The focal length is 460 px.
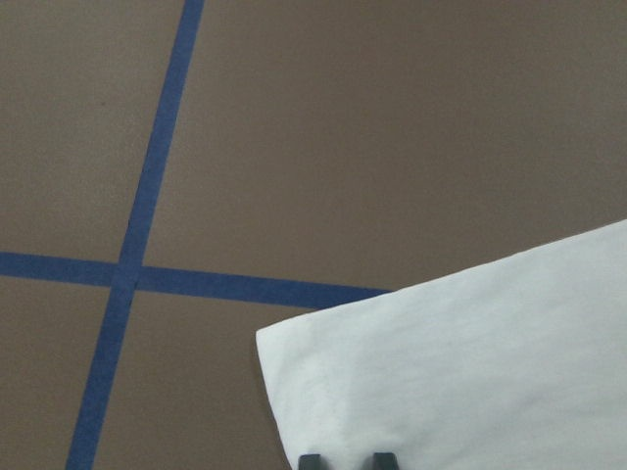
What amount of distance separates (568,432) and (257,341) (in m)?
0.11

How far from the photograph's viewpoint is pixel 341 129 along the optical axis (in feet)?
0.65

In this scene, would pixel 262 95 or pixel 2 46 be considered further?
pixel 2 46

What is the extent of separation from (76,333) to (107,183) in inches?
2.53

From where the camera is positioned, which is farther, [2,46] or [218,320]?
[2,46]

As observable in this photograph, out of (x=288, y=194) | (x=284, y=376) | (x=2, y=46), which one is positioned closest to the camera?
(x=284, y=376)

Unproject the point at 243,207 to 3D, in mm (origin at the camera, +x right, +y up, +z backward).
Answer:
(-29, 13, -189)

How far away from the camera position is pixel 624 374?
15.7 centimetres

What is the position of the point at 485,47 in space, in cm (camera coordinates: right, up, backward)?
(7.7, 8.6, -20.5)

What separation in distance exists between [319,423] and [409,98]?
0.14 metres

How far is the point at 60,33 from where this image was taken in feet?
0.74

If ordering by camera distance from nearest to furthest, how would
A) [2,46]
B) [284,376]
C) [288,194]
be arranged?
[284,376] → [288,194] → [2,46]

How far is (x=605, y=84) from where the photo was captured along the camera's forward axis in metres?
0.19

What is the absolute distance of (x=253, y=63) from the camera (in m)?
0.21

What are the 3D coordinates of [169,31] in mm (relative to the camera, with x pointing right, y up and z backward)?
(-70, 100, -222)

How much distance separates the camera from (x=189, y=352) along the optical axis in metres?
0.17

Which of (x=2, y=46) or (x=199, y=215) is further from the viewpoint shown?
(x=2, y=46)

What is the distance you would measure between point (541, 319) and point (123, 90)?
203 mm

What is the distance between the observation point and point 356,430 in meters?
0.16

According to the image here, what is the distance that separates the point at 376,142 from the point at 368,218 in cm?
3.5

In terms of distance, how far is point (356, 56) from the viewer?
20.9 cm

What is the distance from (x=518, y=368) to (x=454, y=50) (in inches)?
5.46

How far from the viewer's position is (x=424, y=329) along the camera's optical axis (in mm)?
166
